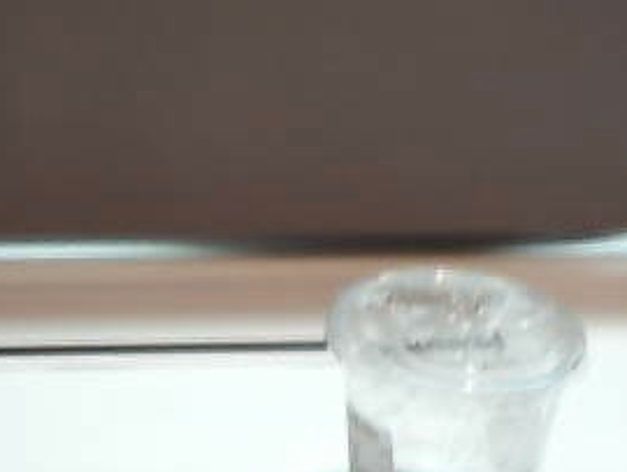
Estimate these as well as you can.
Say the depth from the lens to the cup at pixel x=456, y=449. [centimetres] around 39.6 centimetres
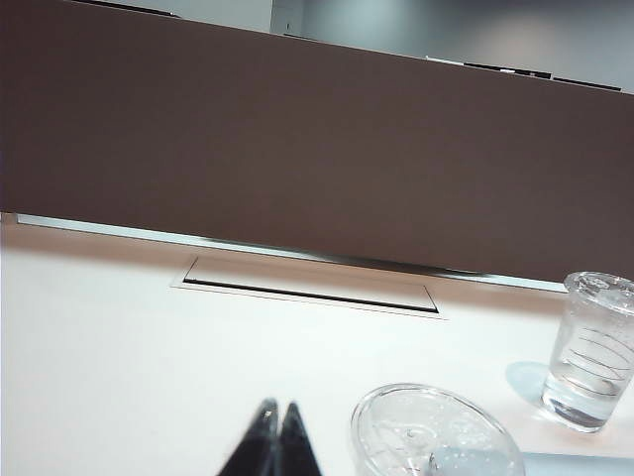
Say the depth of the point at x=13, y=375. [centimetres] around 42.3 centimetres
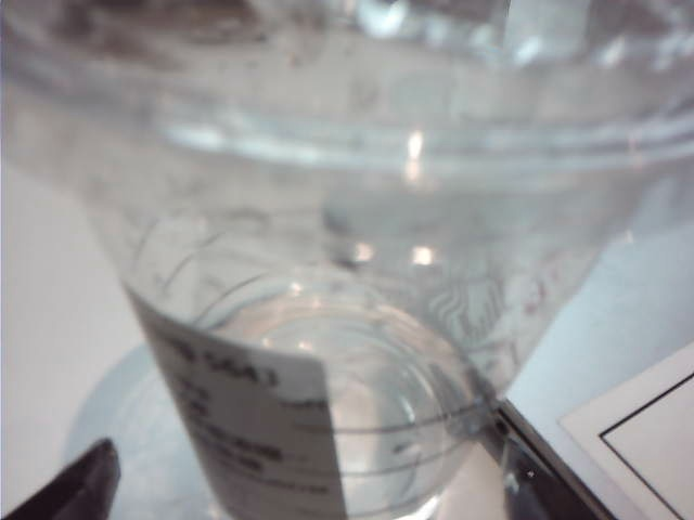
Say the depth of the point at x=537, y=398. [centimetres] around 15.3 centimetres
